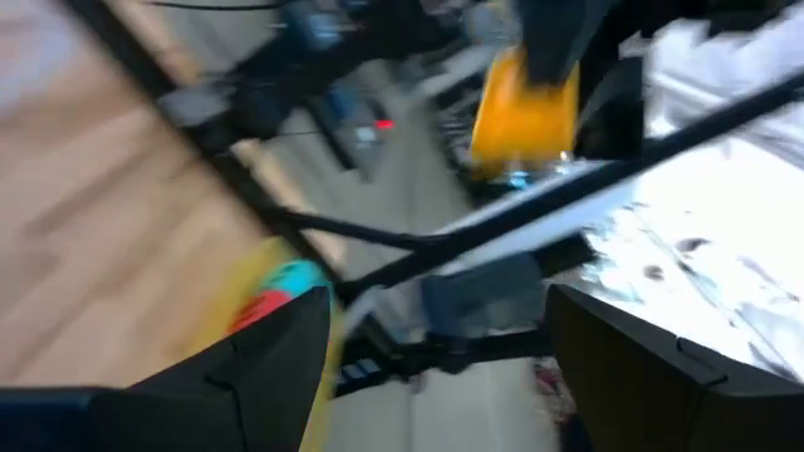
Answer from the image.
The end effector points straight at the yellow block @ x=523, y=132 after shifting 1.5 in right and 1.4 in up.
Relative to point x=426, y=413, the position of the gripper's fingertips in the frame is higher.
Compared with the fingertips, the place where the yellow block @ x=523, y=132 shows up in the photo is higher.
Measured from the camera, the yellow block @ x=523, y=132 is 6.5 in away.
